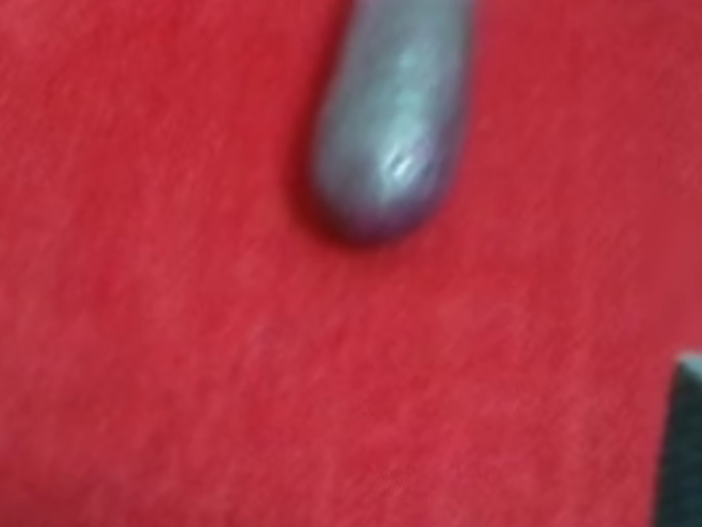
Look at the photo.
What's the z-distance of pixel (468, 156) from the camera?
0.425 meters
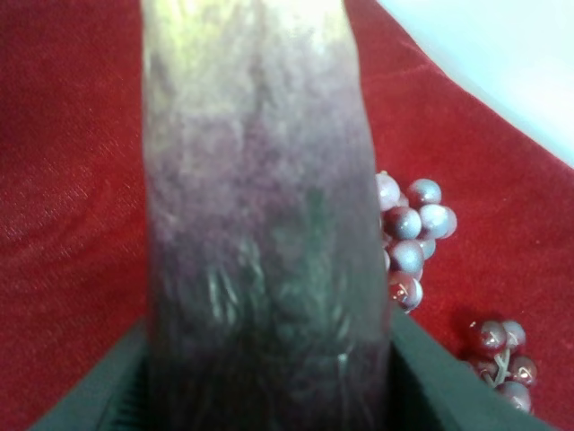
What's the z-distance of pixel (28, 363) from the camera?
0.278 meters
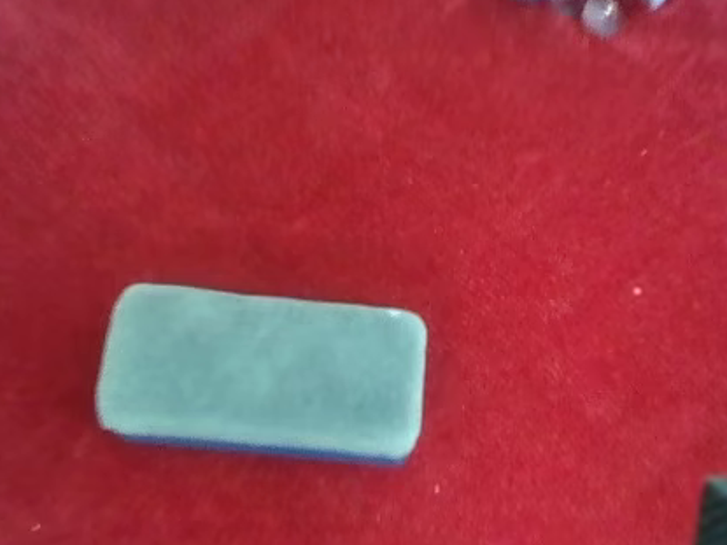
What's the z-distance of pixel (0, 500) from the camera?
0.379 meters
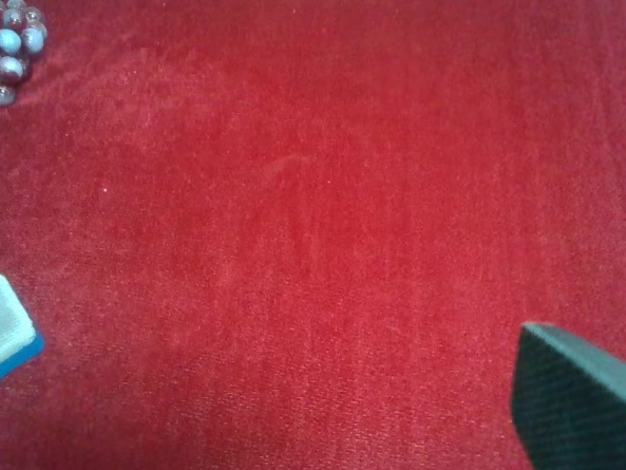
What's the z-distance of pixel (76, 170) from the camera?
0.454 meters
